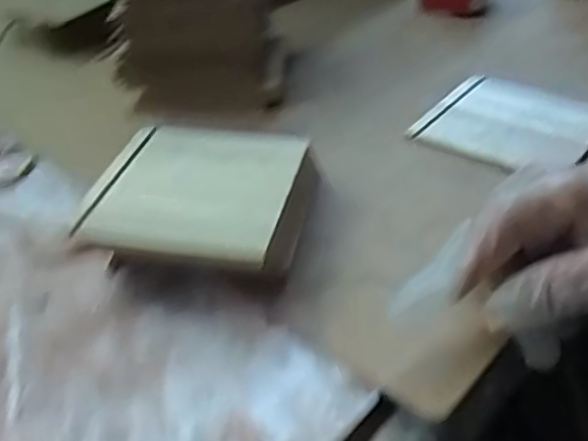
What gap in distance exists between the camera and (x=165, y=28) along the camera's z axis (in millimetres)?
451

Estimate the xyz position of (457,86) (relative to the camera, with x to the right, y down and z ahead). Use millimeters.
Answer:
(129, -106, 502)

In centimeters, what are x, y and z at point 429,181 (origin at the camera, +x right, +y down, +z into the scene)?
(8.6, -2.5, 41.0)

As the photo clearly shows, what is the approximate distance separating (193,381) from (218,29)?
26.6 cm

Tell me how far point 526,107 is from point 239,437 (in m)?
0.33

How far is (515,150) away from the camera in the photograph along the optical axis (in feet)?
1.40

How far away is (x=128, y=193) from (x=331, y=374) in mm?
139

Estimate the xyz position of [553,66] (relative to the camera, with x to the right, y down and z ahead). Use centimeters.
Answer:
(21.4, -12.8, 53.2)

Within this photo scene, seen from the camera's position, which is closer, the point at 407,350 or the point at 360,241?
the point at 407,350

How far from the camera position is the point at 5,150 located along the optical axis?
0.46m

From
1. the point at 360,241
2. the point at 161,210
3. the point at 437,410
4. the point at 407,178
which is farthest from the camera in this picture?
the point at 407,178

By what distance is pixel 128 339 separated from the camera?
32.1cm

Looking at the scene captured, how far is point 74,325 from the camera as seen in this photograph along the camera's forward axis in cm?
32.4

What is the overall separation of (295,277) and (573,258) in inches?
5.30

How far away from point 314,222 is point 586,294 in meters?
0.15

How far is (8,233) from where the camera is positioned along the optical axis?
0.39 metres

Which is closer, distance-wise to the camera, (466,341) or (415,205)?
(466,341)

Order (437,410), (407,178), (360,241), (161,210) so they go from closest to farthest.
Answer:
(437,410), (161,210), (360,241), (407,178)

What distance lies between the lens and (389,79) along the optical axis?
546 mm

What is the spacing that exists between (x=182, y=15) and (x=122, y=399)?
0.927ft

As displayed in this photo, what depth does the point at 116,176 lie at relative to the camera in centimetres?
34.9

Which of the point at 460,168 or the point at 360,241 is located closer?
the point at 360,241

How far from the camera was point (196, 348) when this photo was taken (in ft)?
1.03
